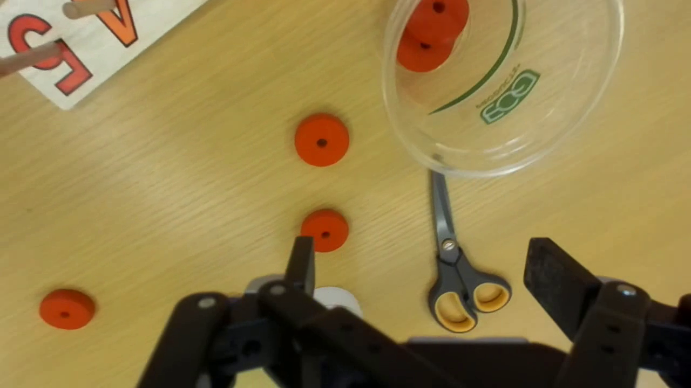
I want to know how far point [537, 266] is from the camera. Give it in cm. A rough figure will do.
Approximately 15 cm
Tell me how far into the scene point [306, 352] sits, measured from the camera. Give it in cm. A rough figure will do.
Approximately 9 cm
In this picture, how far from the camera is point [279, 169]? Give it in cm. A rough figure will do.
Approximately 28 cm
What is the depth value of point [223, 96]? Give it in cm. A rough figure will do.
Approximately 25 cm
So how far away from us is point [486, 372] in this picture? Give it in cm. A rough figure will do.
Approximately 9 cm
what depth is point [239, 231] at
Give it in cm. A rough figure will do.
Approximately 31 cm
